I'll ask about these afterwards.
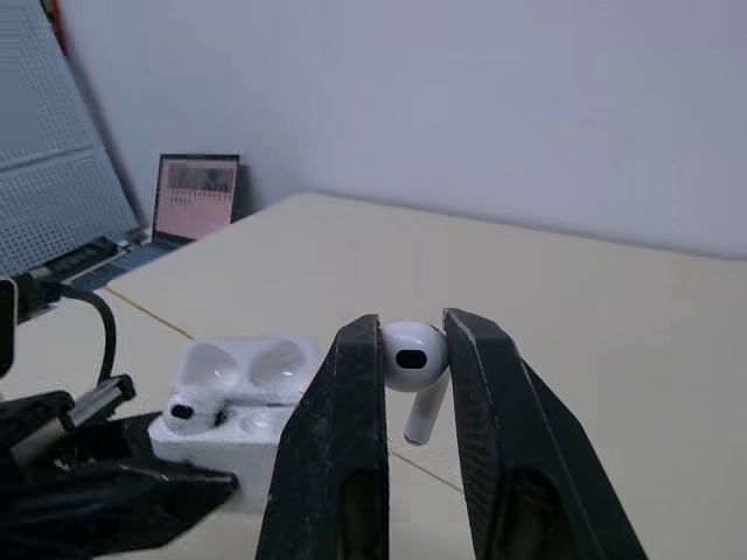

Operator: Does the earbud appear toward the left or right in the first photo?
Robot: left
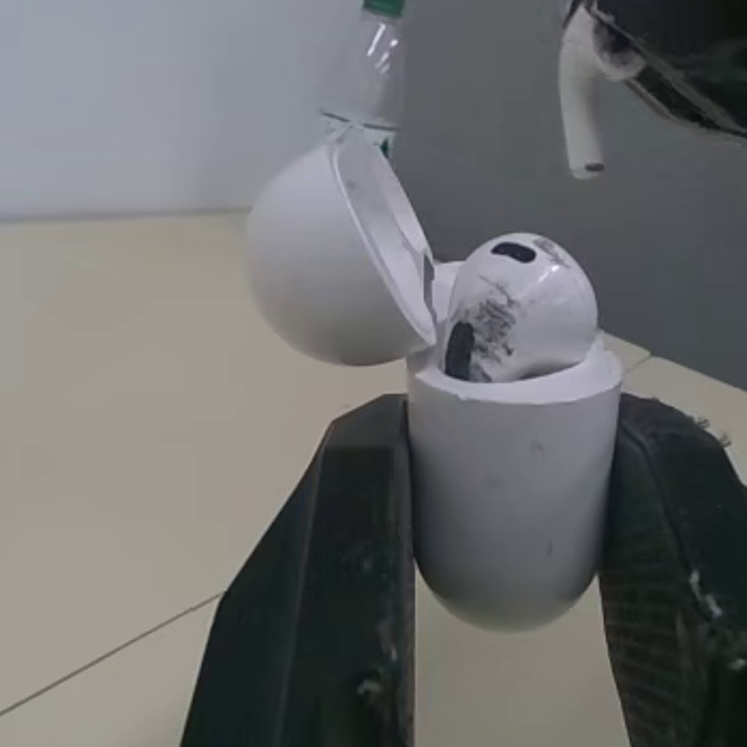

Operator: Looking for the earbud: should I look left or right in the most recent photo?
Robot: right
